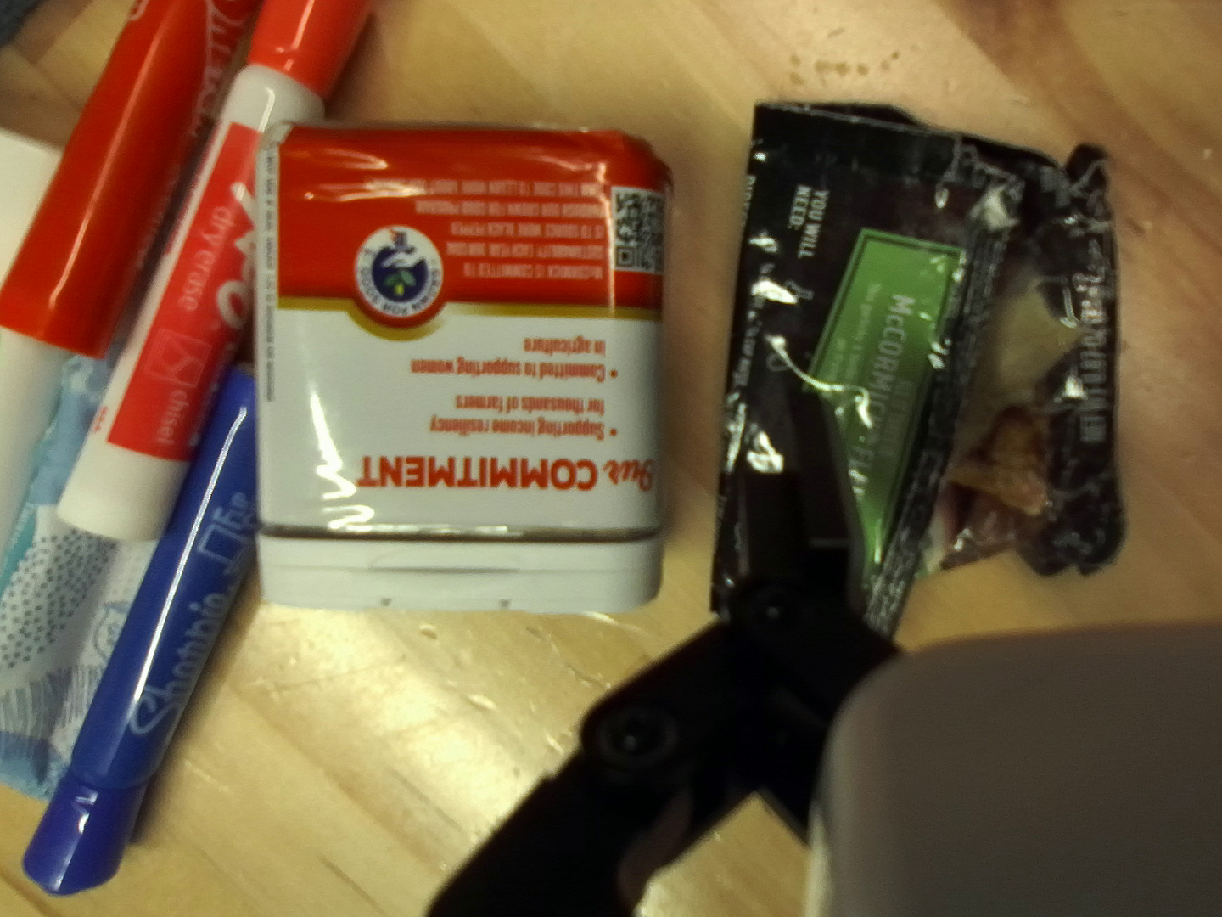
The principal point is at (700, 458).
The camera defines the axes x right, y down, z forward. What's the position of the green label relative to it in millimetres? [36, -17, 174]
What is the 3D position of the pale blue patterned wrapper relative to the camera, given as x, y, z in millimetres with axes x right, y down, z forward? [-134, 35, 177]
